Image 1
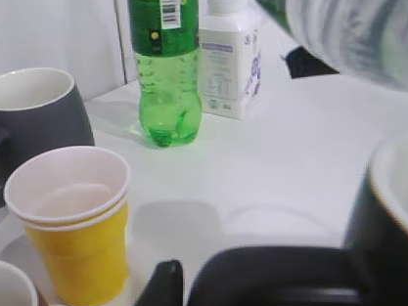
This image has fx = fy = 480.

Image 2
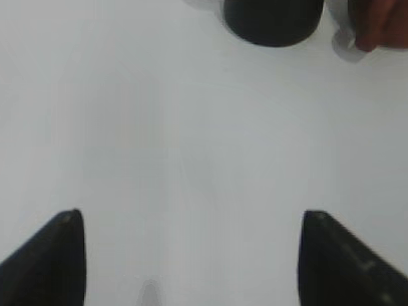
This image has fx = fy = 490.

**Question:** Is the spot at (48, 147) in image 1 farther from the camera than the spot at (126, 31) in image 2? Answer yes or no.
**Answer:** no

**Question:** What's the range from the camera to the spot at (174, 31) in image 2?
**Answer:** 451 millimetres

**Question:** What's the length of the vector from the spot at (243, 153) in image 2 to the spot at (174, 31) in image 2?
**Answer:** 152 millimetres

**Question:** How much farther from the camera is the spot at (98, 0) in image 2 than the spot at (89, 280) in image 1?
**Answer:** 188 millimetres

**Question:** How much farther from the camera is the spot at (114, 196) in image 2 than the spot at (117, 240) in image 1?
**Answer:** 51 millimetres

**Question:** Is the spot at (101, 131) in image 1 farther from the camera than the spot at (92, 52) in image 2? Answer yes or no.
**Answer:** yes

